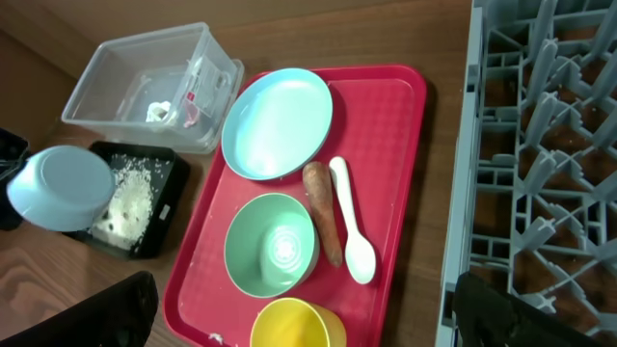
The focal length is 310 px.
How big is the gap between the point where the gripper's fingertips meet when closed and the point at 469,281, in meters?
0.047

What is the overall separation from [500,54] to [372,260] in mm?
273

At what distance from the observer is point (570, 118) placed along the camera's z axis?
295 millimetres

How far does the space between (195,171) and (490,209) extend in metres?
0.428

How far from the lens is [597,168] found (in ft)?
0.933

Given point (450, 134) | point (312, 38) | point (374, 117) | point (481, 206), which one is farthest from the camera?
point (312, 38)

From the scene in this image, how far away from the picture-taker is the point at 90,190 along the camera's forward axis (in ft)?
1.310

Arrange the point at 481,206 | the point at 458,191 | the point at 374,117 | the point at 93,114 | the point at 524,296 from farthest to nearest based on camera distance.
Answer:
the point at 93,114, the point at 374,117, the point at 481,206, the point at 524,296, the point at 458,191

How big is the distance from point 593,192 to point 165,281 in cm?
51.8

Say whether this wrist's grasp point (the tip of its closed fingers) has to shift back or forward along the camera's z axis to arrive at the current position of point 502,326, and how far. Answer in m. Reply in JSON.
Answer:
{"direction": "back", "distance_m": 0.022}

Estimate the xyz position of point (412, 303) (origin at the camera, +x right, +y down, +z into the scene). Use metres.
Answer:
(0.109, 0.132, 0.316)

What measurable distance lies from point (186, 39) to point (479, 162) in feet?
1.599

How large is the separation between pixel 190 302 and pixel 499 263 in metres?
0.379

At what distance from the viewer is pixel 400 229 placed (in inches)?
13.13

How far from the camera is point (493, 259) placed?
0.286m

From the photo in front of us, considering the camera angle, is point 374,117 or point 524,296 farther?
point 374,117

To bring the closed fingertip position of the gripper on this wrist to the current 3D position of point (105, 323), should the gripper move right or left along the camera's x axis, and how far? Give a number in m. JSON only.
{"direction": "left", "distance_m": 0.046}

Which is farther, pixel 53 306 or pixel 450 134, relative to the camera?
pixel 53 306

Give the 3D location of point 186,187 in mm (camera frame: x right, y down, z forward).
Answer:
(-197, 24, 518)

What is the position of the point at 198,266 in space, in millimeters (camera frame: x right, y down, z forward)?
(-153, 134, 446)

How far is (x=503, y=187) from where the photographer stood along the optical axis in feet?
0.988

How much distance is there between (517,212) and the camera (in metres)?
0.293

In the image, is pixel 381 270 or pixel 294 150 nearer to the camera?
pixel 381 270

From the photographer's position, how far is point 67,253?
0.591 m

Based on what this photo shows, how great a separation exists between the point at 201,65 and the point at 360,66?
0.239 meters

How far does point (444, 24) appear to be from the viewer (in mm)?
422

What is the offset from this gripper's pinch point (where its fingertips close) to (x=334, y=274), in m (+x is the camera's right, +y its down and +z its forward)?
(0.033, 0.081, 0.264)
